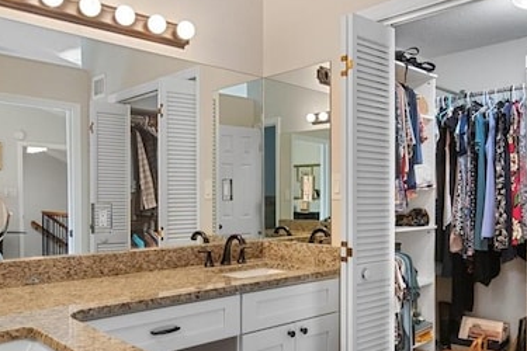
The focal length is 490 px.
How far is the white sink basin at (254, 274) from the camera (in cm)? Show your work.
Edge pixels: (226, 276), (282, 270)
True span ≈ 27.5 cm
Span in the image = √((282 − 226)² + (276 − 270)²) = 56 px
Distance = focal length × true span ÷ span in the image = 490 × 27.5 ÷ 56 = 240.6 cm
